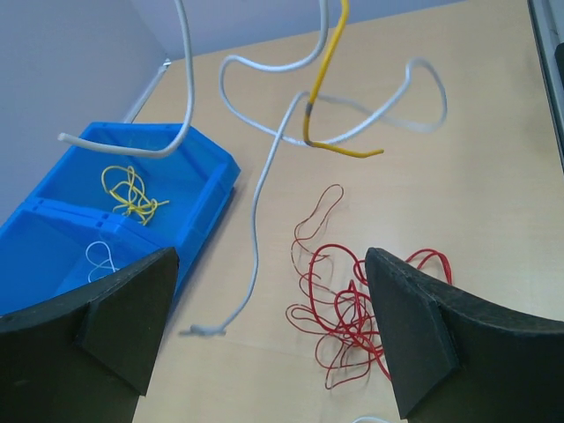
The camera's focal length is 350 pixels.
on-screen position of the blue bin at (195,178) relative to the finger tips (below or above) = Above.
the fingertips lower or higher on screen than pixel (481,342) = Higher.
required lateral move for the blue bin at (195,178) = Left.
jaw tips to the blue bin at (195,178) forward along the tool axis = 29.1 centimeters.
